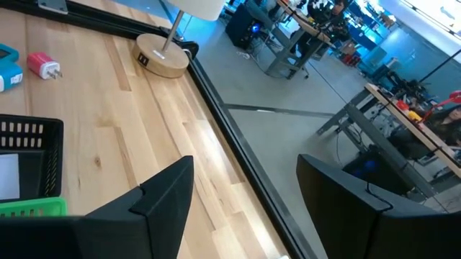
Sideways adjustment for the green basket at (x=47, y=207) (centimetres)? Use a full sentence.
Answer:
The side offset from the fingertips to the green basket at (x=47, y=207) works out to 20.0 centimetres left.
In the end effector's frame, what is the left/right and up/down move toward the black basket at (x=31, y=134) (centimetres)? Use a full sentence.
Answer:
Aligning the claw with the black basket at (x=31, y=134) in the gripper's own frame takes 26.3 centimetres left and 5.5 centimetres down.
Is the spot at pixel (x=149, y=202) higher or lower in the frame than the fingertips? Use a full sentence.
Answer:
In the frame, the spot at pixel (x=149, y=202) appears lower than the fingertips.
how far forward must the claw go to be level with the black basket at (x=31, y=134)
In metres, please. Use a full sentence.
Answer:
Depth-wise, along the approach, the black basket at (x=31, y=134) lies in front of the fingers by 0.178 metres.
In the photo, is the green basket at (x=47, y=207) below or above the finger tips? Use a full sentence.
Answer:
In the photo, the green basket at (x=47, y=207) is below the finger tips.
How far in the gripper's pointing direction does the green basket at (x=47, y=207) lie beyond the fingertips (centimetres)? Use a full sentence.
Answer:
The along-axis distance from the fingertips to the green basket at (x=47, y=207) works out to 10.1 centimetres.
